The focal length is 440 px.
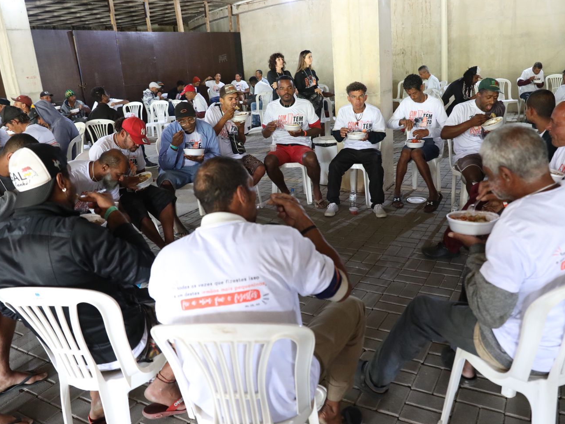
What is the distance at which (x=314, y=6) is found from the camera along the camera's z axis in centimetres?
1362

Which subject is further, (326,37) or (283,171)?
(326,37)

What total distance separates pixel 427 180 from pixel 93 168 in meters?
3.16

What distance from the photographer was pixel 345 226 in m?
4.36

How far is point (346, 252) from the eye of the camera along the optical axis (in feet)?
12.3

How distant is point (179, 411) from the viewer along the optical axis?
2135 millimetres

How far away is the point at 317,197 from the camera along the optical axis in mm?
4953

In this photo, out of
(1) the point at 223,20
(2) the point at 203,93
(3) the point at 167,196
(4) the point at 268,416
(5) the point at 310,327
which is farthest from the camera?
(1) the point at 223,20

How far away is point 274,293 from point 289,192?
12.8 ft

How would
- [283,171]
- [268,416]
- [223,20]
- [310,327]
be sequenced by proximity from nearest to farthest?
[268,416] < [310,327] < [283,171] < [223,20]

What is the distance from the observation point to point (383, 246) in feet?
12.5

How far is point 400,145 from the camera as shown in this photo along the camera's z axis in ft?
25.2

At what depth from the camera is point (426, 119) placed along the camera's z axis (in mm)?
4806

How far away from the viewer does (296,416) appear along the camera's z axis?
1.47 metres

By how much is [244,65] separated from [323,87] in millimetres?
7842

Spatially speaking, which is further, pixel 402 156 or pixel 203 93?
pixel 203 93

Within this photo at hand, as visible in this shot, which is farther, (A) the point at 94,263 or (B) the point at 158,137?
(B) the point at 158,137

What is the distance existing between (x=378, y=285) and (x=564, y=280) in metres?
1.72

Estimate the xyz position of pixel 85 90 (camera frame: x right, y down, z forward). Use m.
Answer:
(-5.23, -3.23, 11.83)

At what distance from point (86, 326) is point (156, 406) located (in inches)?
25.4

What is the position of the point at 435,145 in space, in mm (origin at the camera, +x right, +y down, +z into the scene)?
(1658, -713, 4747)

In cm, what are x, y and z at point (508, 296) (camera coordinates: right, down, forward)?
(75, 28, 146)

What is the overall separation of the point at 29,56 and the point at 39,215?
971cm
